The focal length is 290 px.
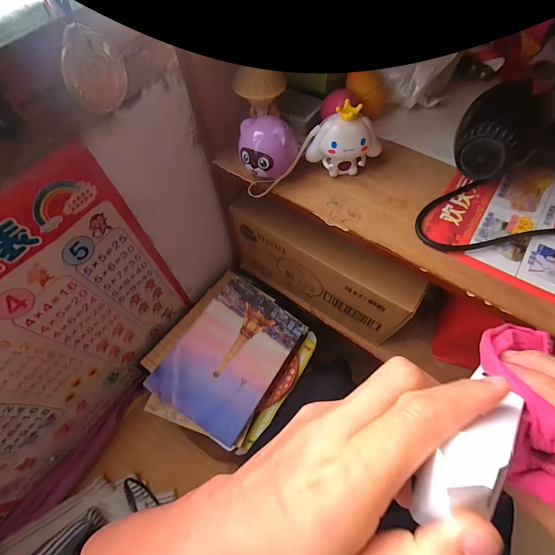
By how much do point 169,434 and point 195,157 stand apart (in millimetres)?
519

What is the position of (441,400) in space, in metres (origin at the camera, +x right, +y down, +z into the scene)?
(0.074, 0.056, 0.133)

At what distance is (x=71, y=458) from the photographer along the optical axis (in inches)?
21.63

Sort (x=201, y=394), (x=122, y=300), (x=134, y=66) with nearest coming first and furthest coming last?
(x=134, y=66) < (x=122, y=300) < (x=201, y=394)

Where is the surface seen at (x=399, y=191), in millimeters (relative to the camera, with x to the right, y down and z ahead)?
(152, -107, 367)

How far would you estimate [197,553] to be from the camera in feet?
0.505

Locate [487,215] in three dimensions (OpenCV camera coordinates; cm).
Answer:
(24.4, -7.2, 34.2)

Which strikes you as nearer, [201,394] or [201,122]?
[201,122]

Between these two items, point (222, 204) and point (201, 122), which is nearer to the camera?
point (201, 122)

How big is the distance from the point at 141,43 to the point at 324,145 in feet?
0.709

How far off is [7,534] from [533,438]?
30.26 inches

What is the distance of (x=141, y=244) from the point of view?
0.428 metres

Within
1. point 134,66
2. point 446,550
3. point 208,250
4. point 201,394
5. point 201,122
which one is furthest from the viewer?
point 208,250

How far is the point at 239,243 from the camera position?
60.6 centimetres

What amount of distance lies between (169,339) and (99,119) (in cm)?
42.0

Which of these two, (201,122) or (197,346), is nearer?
(201,122)

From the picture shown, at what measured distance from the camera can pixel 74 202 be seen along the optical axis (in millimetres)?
314

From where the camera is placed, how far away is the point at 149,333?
0.574 meters

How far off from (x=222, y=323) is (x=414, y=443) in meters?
0.467

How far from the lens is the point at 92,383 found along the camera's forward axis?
507 mm

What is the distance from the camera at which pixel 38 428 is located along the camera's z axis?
0.450 meters

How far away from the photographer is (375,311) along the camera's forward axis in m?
0.470

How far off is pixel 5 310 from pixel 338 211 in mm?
383
